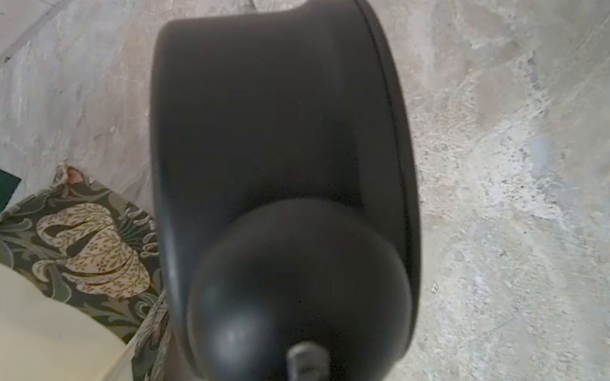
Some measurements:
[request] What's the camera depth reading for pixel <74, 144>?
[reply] 0.503 m.
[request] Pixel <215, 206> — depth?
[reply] 0.113 m from the camera.
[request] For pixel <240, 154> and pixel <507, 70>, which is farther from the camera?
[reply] Farther: pixel <507, 70>
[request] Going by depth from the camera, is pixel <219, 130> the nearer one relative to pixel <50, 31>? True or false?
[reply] true
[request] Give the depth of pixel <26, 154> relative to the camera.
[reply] Around 0.567 m.
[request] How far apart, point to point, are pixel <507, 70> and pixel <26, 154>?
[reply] Around 0.528 m.
